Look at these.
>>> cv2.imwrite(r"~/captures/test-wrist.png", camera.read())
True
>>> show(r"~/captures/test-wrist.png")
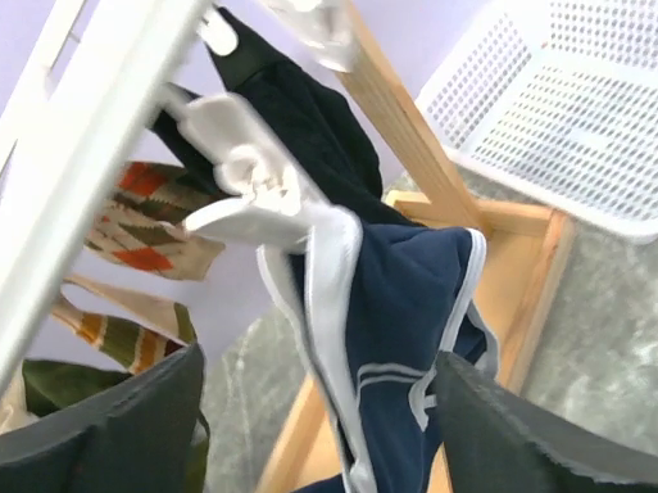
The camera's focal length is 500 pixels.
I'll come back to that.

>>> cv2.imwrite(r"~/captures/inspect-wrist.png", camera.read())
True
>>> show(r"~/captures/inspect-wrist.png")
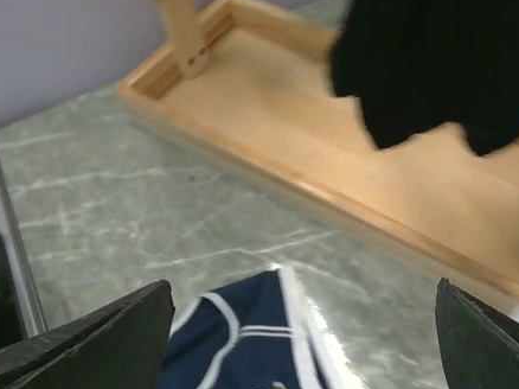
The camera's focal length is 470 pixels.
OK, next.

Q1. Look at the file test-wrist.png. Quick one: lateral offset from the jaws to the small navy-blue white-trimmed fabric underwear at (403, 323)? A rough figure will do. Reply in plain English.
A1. Roughly 3 cm to the right for the small navy-blue white-trimmed fabric underwear at (403, 323).

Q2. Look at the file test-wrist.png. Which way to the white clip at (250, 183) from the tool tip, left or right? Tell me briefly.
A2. left

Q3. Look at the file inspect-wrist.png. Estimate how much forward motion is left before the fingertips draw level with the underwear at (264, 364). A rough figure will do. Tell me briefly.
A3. Approx. 11 cm.

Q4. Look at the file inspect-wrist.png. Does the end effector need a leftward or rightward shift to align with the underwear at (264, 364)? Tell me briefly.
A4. From what I can see, left.

